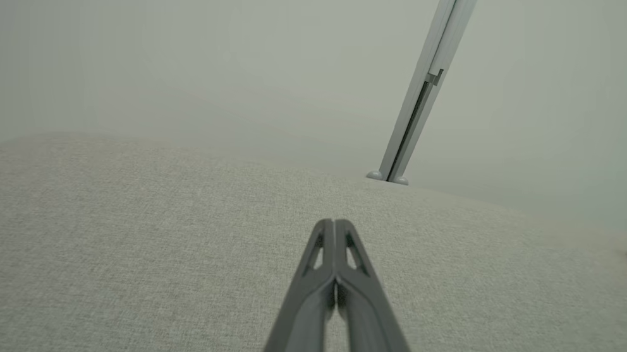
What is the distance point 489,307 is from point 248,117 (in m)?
0.61

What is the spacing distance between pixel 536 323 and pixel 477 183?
0.62 m

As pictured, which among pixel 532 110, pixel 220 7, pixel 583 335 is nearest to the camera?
pixel 583 335

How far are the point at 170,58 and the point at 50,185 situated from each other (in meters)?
0.46

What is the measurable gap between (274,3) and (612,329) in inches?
27.17

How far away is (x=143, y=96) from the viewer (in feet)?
2.29

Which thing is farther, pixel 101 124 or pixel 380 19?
pixel 101 124

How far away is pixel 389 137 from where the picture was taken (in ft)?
2.43

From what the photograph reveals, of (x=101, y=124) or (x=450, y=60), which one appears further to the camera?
(x=101, y=124)

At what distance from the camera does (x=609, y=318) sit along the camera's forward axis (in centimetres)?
24.8

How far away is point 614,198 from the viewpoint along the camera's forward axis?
799 millimetres

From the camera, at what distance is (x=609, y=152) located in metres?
0.74

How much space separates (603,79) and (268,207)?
830 millimetres

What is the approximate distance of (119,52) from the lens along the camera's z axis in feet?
2.16

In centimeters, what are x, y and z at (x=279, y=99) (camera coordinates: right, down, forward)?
(-7.1, -16.5, 70.1)

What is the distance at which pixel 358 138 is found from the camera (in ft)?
2.44

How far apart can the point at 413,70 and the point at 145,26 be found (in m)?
0.54

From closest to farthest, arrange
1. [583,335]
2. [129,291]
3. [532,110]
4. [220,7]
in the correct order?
[129,291] < [583,335] < [220,7] < [532,110]

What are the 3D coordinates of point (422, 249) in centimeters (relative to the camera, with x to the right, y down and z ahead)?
(10.6, 7.2, 28.8)

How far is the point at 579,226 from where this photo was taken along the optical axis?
44.7 cm

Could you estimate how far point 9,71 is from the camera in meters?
0.67

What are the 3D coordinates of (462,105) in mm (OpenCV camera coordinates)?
(341, -163, 698)

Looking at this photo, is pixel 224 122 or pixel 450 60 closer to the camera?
pixel 450 60
